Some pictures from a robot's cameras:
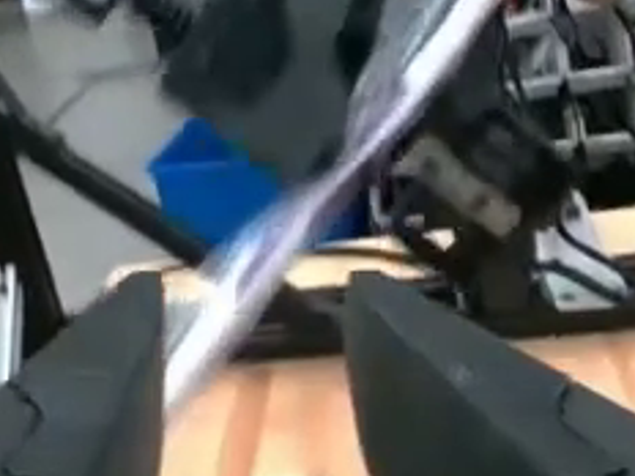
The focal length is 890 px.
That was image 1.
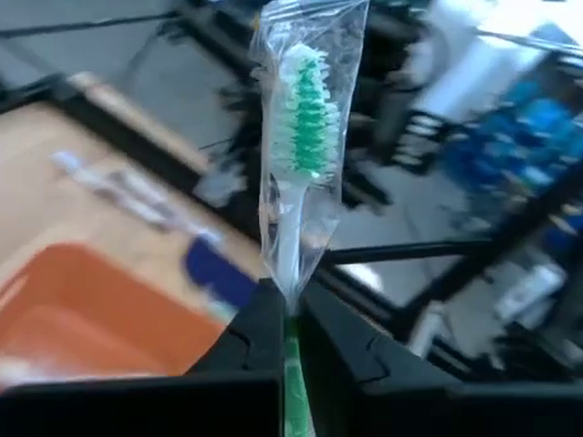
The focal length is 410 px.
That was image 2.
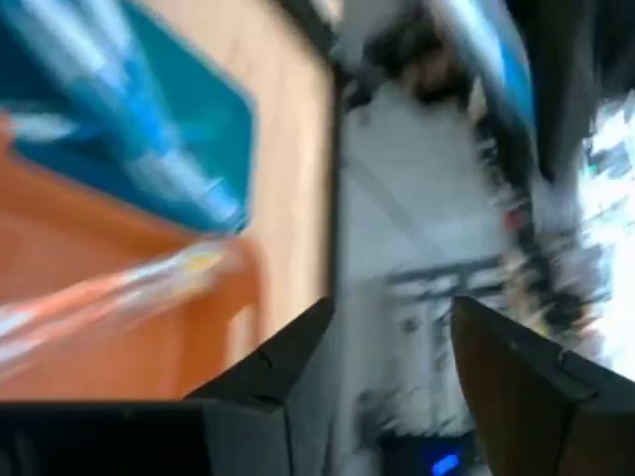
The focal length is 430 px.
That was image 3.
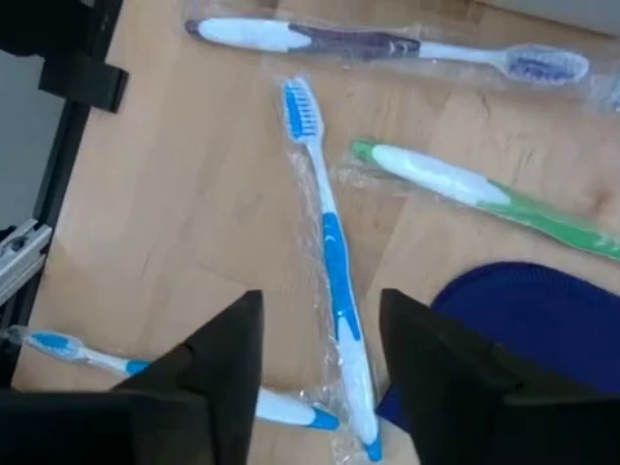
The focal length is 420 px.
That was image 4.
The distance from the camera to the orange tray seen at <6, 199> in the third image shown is 242 mm.
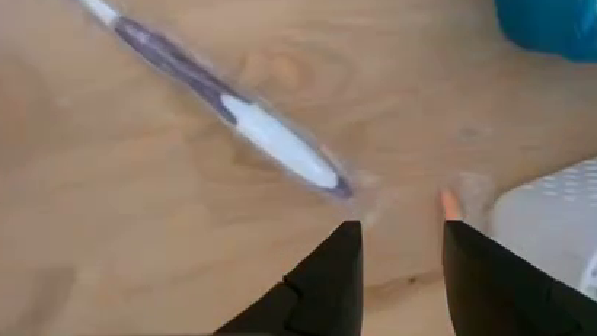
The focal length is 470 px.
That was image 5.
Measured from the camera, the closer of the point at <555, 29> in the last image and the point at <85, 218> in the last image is the point at <555, 29> in the last image.
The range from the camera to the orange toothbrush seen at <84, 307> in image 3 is 249 mm.
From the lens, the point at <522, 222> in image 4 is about 188 mm away.
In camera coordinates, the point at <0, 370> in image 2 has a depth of 265 mm.
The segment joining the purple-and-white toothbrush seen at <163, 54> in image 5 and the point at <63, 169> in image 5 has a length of 60 mm.
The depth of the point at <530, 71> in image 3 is 137 mm.
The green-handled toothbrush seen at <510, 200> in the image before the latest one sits 186 mm from the camera.
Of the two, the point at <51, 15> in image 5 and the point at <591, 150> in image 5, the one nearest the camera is the point at <51, 15> in image 5.
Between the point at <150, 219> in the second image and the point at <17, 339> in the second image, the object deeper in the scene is the point at <150, 219> in the second image.
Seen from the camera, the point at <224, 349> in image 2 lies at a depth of 68 mm.
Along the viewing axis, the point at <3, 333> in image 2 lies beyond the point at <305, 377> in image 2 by 226 mm.
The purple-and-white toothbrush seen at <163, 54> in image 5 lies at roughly 186 mm from the camera.
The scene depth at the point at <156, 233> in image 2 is 555 mm.
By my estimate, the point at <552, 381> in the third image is 60 mm from the camera.
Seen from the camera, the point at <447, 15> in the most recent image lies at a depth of 201 mm.
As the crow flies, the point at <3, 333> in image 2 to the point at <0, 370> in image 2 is 66 mm.
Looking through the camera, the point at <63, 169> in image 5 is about 195 mm away.
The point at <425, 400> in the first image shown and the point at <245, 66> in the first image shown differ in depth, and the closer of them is the point at <425, 400> in the first image shown.
